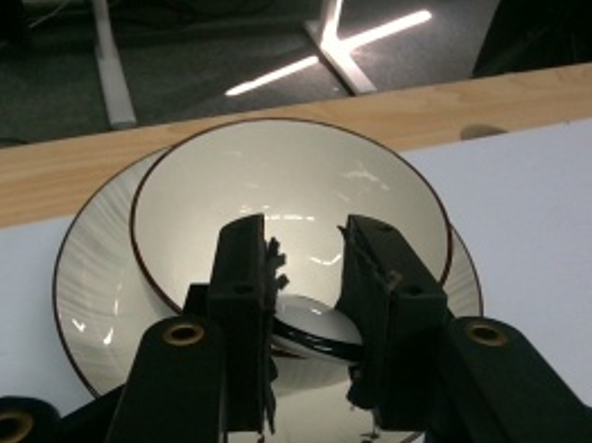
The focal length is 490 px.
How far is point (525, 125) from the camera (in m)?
0.395
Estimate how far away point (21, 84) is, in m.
1.480
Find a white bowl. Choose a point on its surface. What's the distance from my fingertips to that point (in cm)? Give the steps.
Where the fingertips would meet: pixel (301, 274), depth: about 11.4 cm
White bowl: pixel (294, 170), depth: about 21.8 cm
Forward = object depth - fingertip depth = 21.8 - 11.4 = 10.4 cm
Right of the fingertips: about 0.6 cm
Down from the fingertips: about -3.9 cm
Distance = sqrt(forward^2 + right^2 + down^2) = sqrt(10.4^2 + 0.6^2 + (-3.9)^2) = 11.1 cm
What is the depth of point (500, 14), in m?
1.306
